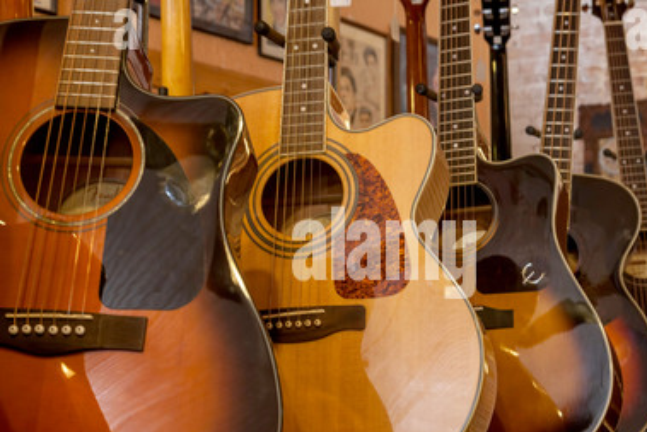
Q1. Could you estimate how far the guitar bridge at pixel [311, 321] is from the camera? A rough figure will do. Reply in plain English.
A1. Around 5 feet.

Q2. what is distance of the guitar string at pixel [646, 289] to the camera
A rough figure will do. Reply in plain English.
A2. 8 feet, roughly.

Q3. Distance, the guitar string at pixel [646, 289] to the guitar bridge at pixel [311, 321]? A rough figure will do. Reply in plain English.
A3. Best guess: 4 feet.

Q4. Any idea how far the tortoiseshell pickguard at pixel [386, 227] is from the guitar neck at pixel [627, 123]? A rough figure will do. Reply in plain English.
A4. roughly 4 feet

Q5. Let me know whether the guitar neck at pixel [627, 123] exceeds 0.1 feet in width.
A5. yes

